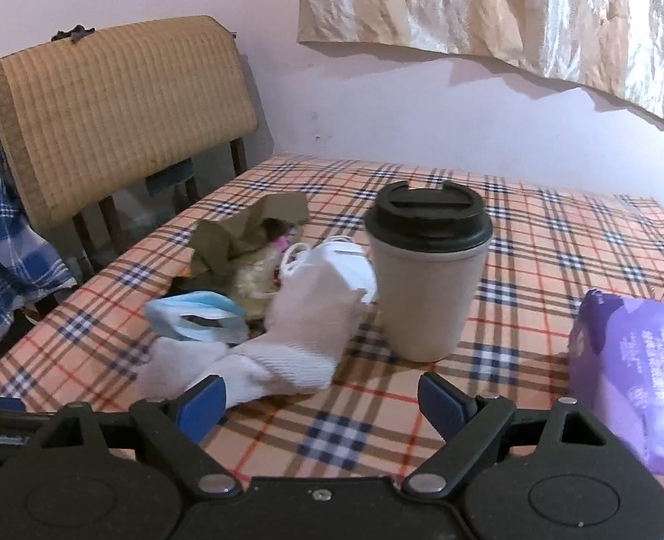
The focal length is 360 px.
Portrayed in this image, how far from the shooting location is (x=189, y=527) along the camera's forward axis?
0.041 metres

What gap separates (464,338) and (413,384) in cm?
6.5

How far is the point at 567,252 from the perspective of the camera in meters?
0.377

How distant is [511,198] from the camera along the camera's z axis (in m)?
0.500

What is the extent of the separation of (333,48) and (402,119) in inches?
12.23

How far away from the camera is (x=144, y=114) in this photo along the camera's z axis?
74.0 centimetres

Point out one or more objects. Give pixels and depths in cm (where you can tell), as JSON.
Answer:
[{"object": "woven mat", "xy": [117, 109], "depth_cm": 67.9}, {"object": "blue mask", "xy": [199, 316], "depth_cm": 25.4}, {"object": "white mask", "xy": [339, 263], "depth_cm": 31.2}, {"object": "sock", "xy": [301, 341], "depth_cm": 23.0}, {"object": "brown paper", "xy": [247, 234], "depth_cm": 30.1}, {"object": "purple tissue pack", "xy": [639, 379]}]

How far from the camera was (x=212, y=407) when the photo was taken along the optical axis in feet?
0.353

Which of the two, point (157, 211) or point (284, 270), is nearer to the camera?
point (284, 270)

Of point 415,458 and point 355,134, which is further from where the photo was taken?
point 355,134

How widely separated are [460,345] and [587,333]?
0.349 ft

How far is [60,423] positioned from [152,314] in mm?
193

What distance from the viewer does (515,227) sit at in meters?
0.429

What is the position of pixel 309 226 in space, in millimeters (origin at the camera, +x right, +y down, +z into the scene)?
(-29, -55, 455)

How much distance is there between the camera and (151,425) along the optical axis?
70mm

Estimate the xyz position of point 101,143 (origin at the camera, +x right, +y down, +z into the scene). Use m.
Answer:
(-0.523, -0.300, 0.666)

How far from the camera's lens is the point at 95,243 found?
106.5 cm

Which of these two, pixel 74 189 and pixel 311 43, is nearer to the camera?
pixel 74 189
